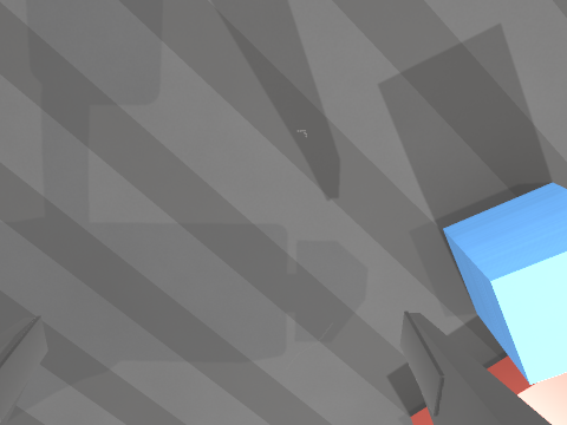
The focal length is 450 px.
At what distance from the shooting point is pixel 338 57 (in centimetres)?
14.2

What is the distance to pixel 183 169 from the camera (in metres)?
0.153

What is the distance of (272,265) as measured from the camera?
166mm

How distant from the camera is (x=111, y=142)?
5.89 inches

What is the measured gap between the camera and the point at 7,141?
149 mm

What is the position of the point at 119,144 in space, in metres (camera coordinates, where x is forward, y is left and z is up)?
(0.150, 0.055, 0.023)

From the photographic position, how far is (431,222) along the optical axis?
16.1cm

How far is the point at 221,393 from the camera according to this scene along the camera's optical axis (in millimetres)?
185

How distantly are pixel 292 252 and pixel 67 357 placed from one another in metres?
0.102

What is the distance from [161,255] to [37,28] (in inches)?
3.31

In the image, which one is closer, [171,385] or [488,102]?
[488,102]

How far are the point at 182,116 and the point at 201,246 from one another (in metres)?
0.047

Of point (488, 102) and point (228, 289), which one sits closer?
point (488, 102)

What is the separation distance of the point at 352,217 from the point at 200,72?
2.78 inches

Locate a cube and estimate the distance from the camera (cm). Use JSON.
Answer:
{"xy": [552, 279], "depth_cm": 12.5}

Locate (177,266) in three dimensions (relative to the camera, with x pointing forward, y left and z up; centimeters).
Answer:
(16.6, 3.9, -2.0)

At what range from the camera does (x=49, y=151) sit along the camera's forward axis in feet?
0.494
